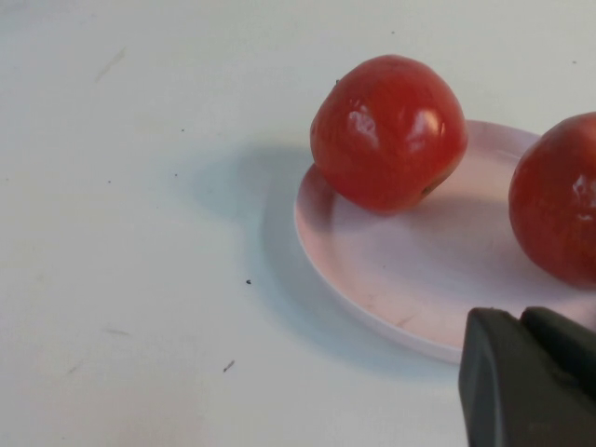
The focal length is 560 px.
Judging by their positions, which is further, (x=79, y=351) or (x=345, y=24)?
(x=345, y=24)

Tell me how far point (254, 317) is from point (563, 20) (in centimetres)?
45.5

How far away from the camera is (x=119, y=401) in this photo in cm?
24.1

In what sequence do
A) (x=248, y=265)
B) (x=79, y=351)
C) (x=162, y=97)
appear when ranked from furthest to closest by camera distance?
1. (x=162, y=97)
2. (x=248, y=265)
3. (x=79, y=351)

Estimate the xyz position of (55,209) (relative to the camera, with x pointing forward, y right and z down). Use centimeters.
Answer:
(33.5, -14.1, -1.5)

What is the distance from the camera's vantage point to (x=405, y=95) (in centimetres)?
27.4

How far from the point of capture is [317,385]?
24.6cm

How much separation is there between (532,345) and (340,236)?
8.63 inches

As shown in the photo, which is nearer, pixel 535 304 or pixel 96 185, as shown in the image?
pixel 535 304

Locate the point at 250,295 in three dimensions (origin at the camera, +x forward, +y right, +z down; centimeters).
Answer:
(28.4, -2.2, 3.0)

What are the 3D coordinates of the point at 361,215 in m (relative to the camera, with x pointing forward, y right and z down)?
(0.324, 0.038, -0.012)

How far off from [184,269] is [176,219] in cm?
4.2

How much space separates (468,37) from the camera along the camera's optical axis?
513 millimetres

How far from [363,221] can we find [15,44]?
0.38 m

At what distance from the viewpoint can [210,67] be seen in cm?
47.2

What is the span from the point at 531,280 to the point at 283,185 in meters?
0.15

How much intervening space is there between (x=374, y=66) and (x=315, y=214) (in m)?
0.09

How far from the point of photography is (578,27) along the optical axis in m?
0.53

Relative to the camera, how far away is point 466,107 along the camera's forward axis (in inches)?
16.59

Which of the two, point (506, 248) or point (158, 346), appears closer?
point (158, 346)

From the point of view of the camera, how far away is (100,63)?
0.47 m

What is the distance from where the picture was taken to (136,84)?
0.45m

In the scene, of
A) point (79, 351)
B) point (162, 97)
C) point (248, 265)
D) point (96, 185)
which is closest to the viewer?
point (79, 351)
